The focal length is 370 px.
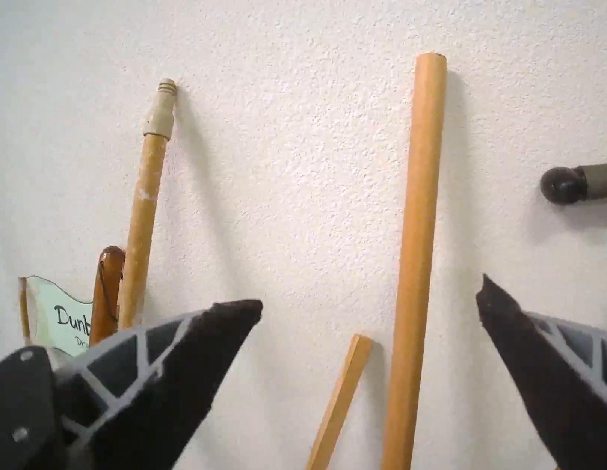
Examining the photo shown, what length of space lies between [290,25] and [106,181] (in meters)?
0.326

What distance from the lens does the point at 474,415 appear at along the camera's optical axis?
43.3cm

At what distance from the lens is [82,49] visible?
470mm

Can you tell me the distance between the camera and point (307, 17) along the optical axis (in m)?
0.367

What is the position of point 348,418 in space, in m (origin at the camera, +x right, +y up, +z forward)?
(0.057, -0.251, 0.492)

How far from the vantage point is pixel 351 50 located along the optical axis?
36.2cm

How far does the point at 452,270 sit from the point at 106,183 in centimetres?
46.4

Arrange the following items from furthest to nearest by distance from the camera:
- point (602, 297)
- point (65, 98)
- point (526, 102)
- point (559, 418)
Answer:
point (65, 98) > point (602, 297) > point (526, 102) > point (559, 418)

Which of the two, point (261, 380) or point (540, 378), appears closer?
point (540, 378)

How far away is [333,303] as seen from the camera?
450 millimetres

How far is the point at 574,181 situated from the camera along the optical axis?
28.2 centimetres

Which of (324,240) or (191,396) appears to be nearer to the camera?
(191,396)

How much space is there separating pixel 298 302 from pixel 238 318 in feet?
1.194

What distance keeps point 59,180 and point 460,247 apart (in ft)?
1.848

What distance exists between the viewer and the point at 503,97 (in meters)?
0.325

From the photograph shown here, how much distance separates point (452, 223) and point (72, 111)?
1.717 feet

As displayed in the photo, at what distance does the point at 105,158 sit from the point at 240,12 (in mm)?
267

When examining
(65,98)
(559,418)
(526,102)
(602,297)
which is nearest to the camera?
(559,418)

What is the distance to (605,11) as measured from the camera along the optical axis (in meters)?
0.268

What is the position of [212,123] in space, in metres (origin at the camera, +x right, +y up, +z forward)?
(-0.110, 0.131, 0.436)

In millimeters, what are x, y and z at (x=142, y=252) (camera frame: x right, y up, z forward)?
(-172, -19, 403)

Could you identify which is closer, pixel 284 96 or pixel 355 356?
pixel 284 96

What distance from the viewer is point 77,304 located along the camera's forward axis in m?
0.592
